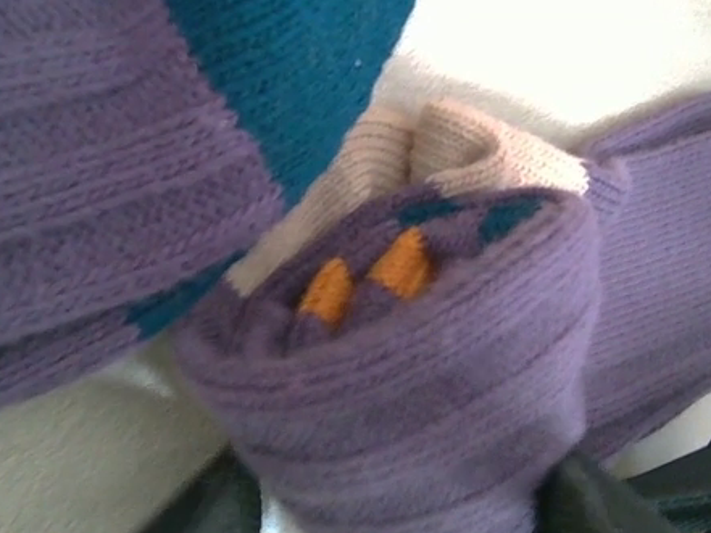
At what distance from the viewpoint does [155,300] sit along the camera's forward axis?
0.068 metres

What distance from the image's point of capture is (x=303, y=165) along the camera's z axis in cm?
6.8

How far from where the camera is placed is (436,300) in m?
0.073

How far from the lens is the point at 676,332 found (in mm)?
131

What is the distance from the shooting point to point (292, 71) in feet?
0.205

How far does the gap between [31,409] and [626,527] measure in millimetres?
71

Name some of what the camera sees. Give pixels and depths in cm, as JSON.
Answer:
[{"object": "socks", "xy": [408, 396], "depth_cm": 7.0}]

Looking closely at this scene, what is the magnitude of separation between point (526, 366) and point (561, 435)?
0.013 meters

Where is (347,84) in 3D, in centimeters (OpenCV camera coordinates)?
(-0.1, -2.0, 6.9)

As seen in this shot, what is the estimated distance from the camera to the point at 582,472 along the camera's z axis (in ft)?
0.251

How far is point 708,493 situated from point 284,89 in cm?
11.2

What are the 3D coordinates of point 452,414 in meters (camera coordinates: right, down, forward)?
(0.011, 0.017, 0.072)

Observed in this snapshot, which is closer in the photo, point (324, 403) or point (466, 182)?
point (324, 403)

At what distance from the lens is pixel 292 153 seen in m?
0.066

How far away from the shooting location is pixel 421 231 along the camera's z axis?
0.287 ft

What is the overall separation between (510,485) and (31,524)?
6.1cm

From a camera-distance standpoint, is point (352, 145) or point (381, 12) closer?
point (381, 12)

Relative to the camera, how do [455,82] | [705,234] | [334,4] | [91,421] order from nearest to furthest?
[334,4] → [91,421] → [455,82] → [705,234]
